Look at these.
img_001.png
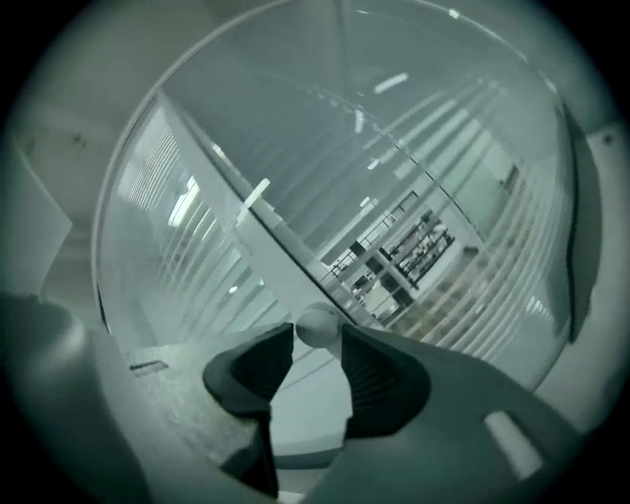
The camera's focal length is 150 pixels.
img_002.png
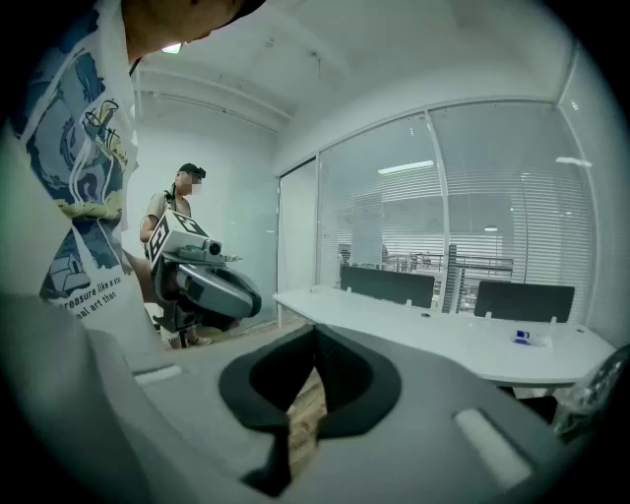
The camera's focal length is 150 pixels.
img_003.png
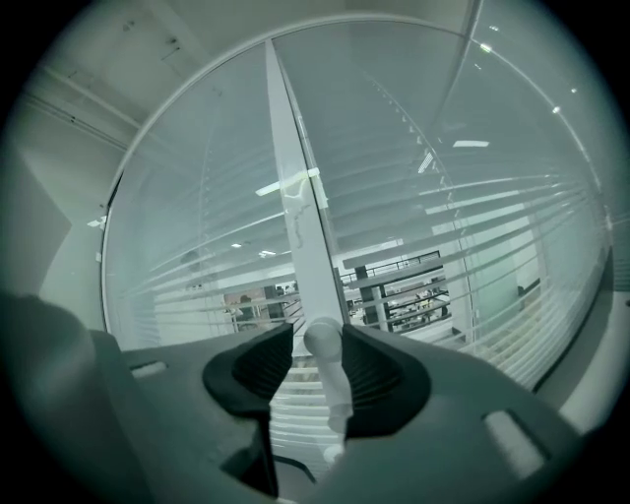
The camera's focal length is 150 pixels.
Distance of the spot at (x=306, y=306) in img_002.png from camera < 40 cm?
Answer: no
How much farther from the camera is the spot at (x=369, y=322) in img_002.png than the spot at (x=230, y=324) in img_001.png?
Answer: 60.8 cm
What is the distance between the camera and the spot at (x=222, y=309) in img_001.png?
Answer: approximately 16.6 cm
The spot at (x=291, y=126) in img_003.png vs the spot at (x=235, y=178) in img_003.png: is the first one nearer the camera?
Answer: yes
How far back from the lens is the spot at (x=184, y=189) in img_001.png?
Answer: approximately 18.2 cm
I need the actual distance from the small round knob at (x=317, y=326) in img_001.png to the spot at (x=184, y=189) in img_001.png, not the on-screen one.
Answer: approximately 27.4 cm
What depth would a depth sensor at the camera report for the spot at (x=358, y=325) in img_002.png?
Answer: approximately 74.7 cm
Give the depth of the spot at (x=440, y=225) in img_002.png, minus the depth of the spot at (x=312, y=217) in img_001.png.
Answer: 69.8 cm
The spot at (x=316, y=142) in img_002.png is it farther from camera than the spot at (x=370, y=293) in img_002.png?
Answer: yes
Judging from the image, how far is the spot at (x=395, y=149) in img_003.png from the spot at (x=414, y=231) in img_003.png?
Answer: approximately 10.3 cm
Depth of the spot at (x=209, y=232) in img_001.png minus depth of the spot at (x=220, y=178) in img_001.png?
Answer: approximately 2.6 cm
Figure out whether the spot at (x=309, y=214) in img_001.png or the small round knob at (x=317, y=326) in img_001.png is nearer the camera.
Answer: the small round knob at (x=317, y=326) in img_001.png
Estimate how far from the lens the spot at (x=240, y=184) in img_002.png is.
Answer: approximately 195.3 cm
